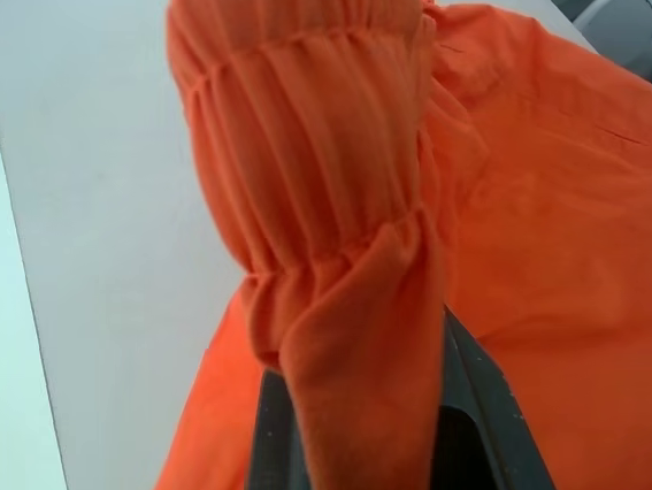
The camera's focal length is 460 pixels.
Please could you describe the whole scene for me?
A bright orange piece of fabric, possibly a garment, is spread over a pale, plain surface, with a gathered section raised close to the camera. Dark gripper fingers are visible at the bottom, partly hidden behind the raised cloth. A bit of something grey shows in the top right corner.
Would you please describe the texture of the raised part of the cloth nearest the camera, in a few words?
gathered, with ribbed folds
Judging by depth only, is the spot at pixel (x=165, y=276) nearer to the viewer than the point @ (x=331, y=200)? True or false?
false
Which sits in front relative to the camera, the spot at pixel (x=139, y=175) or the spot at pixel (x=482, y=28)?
spot at pixel (x=482, y=28)
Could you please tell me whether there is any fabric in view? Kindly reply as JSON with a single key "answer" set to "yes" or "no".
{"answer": "yes"}
